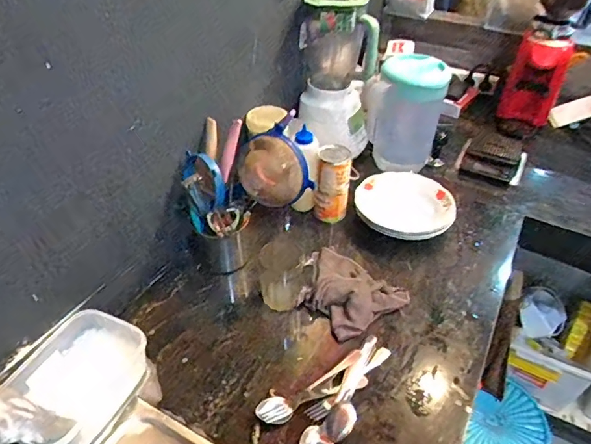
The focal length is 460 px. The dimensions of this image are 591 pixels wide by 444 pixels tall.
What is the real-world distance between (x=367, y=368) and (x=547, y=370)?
33.42 inches

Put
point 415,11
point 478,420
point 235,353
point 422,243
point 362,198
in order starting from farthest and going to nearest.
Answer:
point 415,11, point 478,420, point 362,198, point 422,243, point 235,353

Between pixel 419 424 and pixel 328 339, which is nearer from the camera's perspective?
pixel 419 424

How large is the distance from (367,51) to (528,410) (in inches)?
45.29

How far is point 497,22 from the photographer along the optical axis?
4.310 ft

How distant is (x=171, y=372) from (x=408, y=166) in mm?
789

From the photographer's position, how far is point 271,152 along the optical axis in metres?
0.755

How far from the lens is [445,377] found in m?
0.735

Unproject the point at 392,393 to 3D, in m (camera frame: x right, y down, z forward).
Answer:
(0.153, 0.270, 0.718)

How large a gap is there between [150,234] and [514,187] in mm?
887

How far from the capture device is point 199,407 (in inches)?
27.49

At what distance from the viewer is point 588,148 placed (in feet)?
4.755

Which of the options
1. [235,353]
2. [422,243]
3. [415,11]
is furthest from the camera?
[415,11]

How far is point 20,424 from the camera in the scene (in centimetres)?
56.5

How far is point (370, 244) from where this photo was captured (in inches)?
39.73

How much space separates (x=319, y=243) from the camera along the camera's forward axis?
1.039m

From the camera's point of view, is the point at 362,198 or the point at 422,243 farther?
the point at 362,198

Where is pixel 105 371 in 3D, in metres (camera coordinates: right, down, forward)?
(-0.298, 0.235, 0.717)

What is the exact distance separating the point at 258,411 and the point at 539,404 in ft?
3.689

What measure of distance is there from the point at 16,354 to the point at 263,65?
2.488 ft

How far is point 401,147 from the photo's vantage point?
1.175m

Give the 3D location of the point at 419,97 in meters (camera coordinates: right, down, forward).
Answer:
(0.308, -0.308, 1.130)

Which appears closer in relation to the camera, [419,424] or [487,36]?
[419,424]
